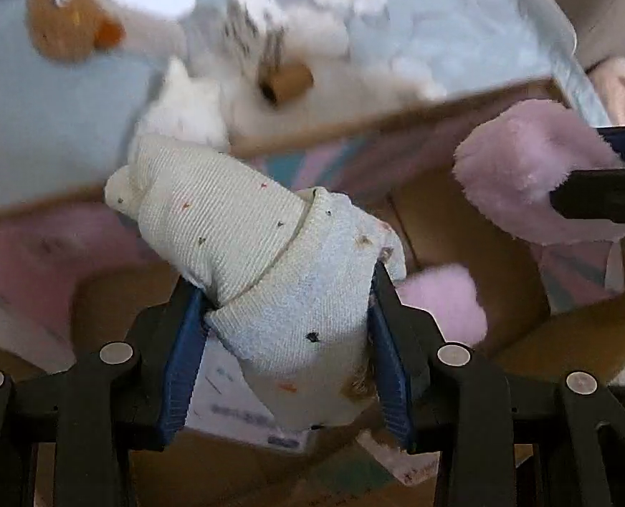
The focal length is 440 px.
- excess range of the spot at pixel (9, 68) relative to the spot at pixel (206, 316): 14.4cm
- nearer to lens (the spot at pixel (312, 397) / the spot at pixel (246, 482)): the spot at pixel (312, 397)
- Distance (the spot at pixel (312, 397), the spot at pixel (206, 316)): 3.7cm
